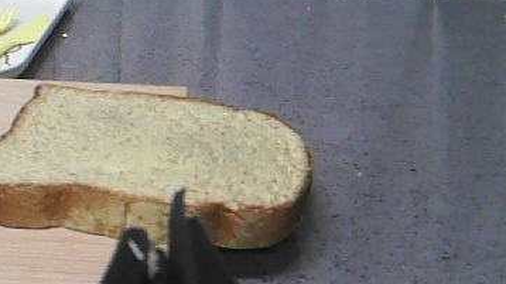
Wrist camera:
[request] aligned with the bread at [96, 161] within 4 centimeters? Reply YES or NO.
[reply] NO.
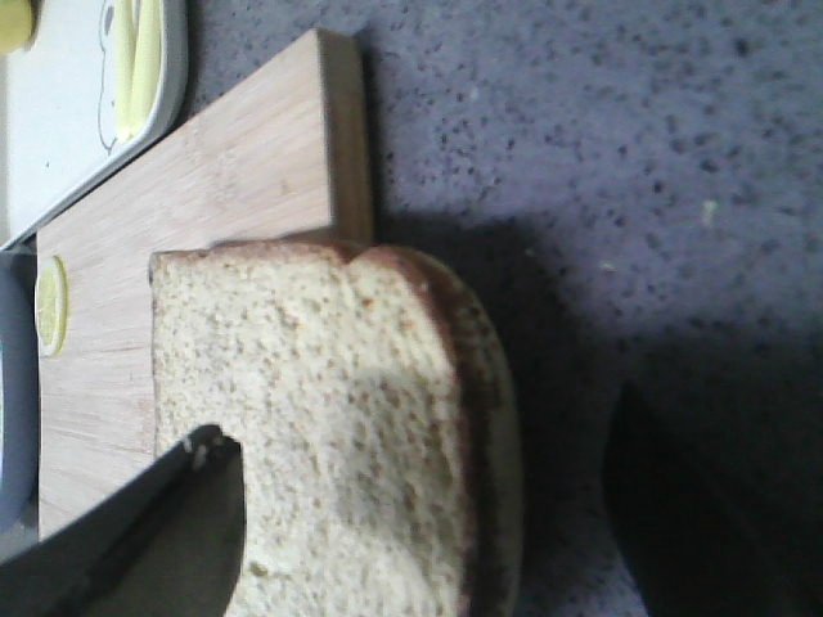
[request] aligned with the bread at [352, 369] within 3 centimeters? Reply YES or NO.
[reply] YES.
